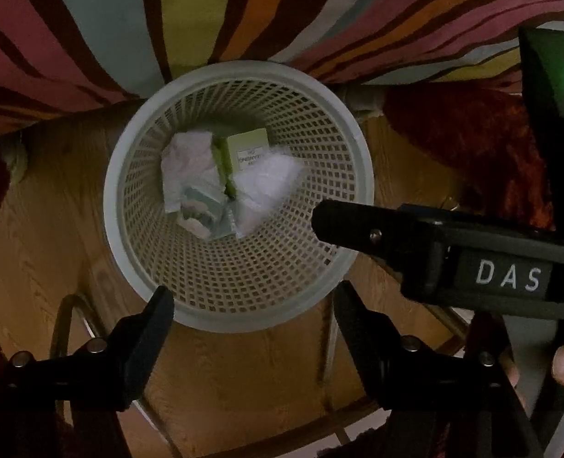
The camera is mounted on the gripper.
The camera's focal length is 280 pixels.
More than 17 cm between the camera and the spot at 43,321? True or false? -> true
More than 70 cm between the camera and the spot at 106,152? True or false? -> false
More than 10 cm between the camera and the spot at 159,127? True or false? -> true
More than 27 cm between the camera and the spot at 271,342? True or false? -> true
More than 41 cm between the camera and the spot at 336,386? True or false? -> true
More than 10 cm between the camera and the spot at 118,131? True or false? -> true
